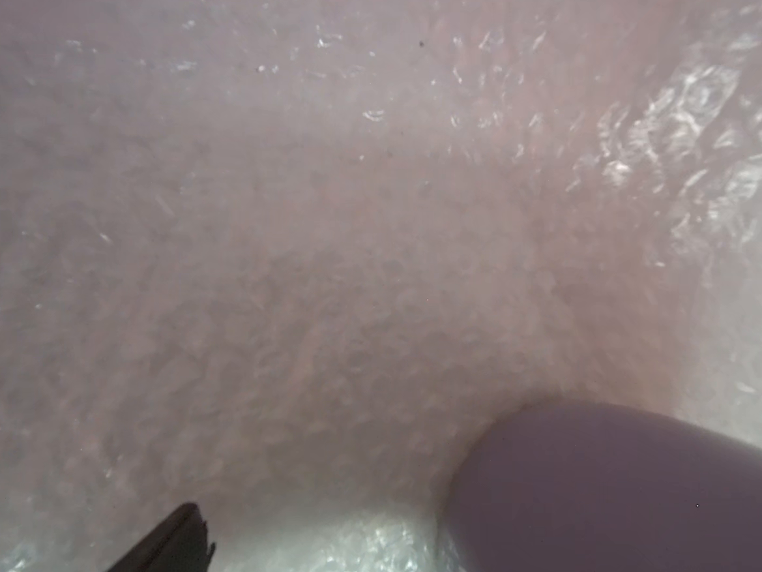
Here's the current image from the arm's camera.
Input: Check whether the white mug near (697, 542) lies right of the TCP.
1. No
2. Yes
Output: 2.
